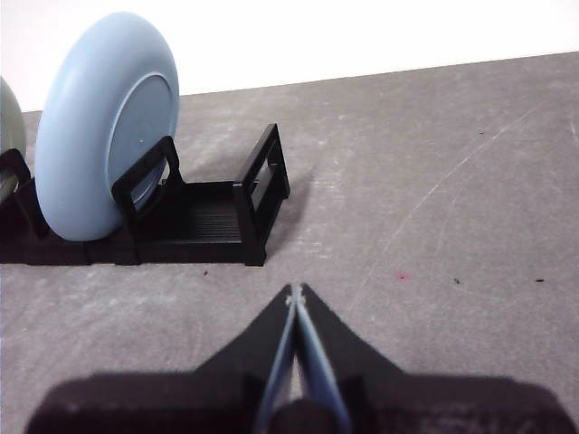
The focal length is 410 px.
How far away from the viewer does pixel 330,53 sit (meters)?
around 0.734 meters

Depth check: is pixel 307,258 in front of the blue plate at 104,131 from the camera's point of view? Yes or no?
no

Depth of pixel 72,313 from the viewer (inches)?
around 12.8 inches

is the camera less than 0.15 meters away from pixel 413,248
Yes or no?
no

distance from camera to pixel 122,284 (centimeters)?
around 34.8 centimeters

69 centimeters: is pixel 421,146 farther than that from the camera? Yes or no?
no

